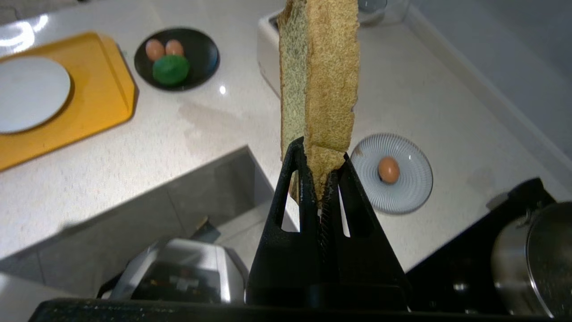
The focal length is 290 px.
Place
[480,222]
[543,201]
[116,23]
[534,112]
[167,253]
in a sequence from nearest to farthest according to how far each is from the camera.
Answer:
[543,201]
[480,222]
[534,112]
[116,23]
[167,253]

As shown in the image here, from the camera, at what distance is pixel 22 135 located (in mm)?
613

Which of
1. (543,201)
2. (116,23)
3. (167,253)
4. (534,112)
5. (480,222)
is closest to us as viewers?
(543,201)

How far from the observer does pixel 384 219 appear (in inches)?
23.47

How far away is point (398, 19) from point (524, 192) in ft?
1.969

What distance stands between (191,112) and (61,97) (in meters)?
0.288

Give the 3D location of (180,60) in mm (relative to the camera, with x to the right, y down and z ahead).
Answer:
(-248, -233, 656)

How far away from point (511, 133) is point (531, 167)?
97 mm

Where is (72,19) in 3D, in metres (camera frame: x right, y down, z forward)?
(-0.578, -0.382, 0.761)

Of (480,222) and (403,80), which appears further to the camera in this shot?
(403,80)

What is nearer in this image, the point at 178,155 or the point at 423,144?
the point at 178,155

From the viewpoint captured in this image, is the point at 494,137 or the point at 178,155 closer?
the point at 178,155

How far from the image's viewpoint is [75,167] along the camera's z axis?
59.6 cm

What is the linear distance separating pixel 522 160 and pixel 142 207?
88.2 cm

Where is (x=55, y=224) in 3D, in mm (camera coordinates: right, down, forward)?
(-449, 120, 548)

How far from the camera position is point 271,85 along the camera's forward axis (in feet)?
2.299

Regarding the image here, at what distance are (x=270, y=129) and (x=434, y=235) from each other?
1.379 feet

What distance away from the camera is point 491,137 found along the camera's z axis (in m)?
0.705

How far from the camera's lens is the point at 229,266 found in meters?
1.095

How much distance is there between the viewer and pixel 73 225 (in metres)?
0.550

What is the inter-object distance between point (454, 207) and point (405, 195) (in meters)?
0.113

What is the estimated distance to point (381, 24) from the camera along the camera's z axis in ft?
2.758

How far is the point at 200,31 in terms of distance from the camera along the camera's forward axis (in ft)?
2.468
